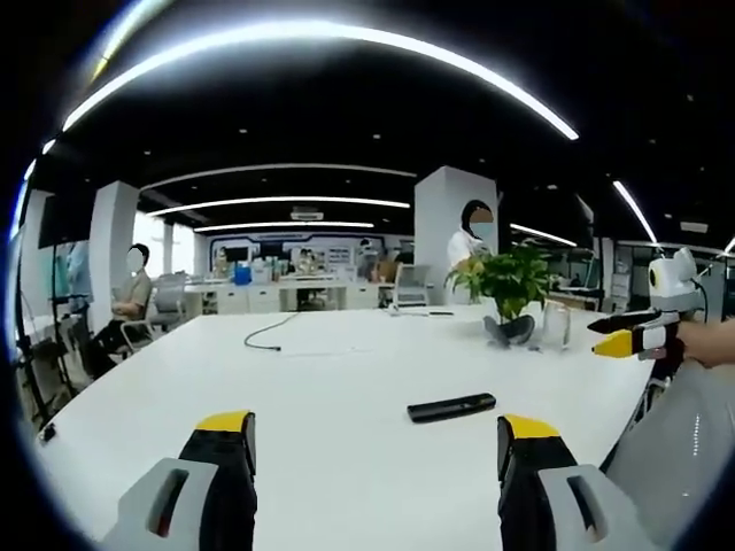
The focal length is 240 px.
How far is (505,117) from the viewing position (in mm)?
1758

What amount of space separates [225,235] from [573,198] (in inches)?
282.69

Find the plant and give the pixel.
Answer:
[508, 281]

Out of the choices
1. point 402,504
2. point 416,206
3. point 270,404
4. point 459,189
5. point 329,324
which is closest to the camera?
point 402,504

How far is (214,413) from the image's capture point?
11.68 inches

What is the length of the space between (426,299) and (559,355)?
2422 mm

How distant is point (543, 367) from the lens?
1.574 ft

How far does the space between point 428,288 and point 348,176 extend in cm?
248.2

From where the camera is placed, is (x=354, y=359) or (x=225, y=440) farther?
(x=354, y=359)

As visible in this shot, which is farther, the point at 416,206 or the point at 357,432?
the point at 416,206

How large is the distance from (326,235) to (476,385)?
4.942 m

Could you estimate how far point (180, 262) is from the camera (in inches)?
155.16

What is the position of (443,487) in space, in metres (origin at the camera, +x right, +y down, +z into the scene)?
(0.069, 0.207, 0.199)

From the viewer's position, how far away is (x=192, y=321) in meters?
0.859

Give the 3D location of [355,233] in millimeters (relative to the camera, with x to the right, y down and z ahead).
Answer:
(-529, -1361, 5026)

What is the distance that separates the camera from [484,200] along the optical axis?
323.2 cm

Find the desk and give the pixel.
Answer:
[320, 392]

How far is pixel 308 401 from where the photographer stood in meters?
0.384

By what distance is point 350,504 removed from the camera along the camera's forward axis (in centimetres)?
17.9

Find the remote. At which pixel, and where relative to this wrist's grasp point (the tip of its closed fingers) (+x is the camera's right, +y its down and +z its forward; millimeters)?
[451, 408], offset (115, 123, 218)
